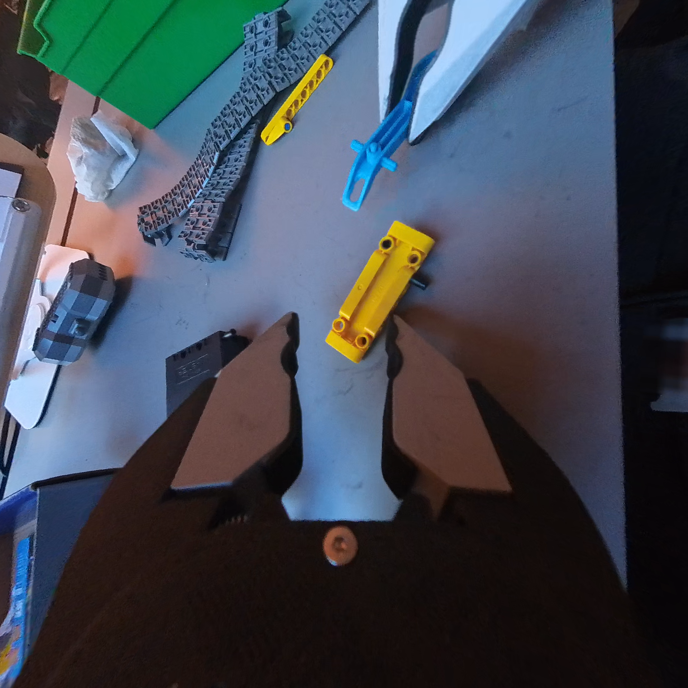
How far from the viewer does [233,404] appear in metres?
0.083

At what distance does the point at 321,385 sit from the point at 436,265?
91 millimetres

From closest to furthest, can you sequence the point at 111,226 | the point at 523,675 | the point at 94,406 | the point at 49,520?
the point at 523,675 < the point at 49,520 < the point at 94,406 < the point at 111,226

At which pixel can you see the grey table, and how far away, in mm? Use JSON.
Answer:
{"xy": [502, 223], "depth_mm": 136}

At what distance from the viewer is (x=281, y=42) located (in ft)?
0.768

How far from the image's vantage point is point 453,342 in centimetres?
13.9

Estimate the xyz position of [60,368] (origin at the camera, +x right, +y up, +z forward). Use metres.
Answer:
(-0.338, -0.029, 0.344)

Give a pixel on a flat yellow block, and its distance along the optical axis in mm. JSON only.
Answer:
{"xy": [380, 290], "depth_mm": 149}

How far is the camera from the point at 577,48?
0.132 m

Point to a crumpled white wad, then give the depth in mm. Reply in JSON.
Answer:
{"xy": [98, 156], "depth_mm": 331}

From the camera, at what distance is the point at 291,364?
0.363ft

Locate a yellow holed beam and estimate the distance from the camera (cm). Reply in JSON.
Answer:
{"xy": [297, 98], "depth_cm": 21.2}

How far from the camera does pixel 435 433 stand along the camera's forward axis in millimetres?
75

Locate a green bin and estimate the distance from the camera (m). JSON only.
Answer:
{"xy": [149, 48], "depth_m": 0.259}

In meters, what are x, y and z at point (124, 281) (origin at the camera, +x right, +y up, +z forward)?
(-0.232, 0.066, 0.305)

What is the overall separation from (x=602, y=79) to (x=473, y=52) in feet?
0.202

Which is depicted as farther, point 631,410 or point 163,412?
point 163,412

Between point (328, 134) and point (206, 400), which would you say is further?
point (328, 134)

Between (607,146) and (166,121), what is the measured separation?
0.400 metres

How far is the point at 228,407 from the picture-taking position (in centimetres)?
8.2

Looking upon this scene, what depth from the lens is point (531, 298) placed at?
0.413 feet

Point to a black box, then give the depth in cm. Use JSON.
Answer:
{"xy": [193, 368], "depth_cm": 18.9}

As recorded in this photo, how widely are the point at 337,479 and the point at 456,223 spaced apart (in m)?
0.147
